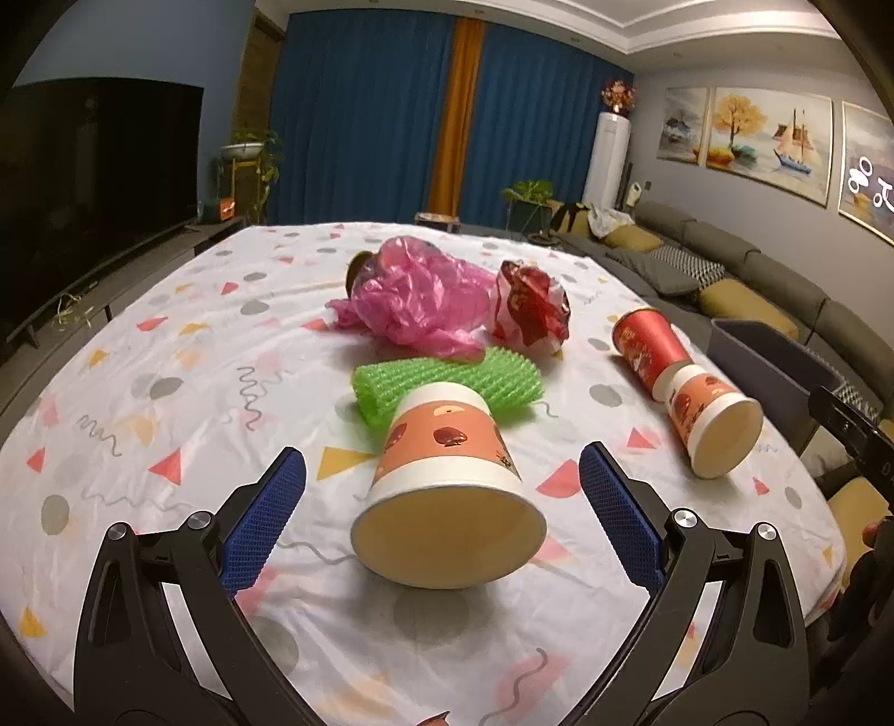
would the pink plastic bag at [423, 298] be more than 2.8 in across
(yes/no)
yes
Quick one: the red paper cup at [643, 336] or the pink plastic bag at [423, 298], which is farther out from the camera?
red paper cup
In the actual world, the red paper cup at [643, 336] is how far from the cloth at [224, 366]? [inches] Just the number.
14.7
